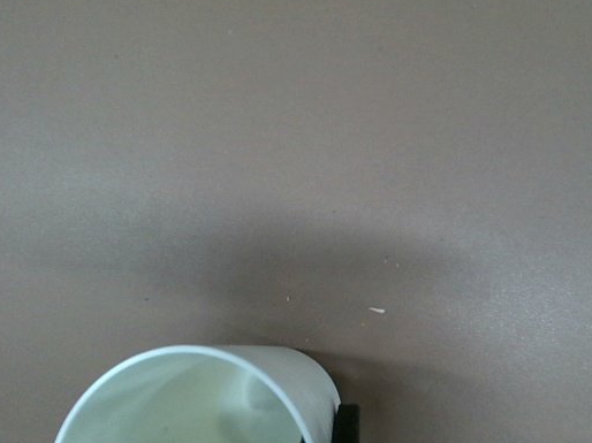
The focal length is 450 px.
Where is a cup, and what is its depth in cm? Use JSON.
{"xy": [177, 410], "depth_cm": 16.2}
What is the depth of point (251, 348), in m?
0.16
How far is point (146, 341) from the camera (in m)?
0.20
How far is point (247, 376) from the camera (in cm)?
19.2
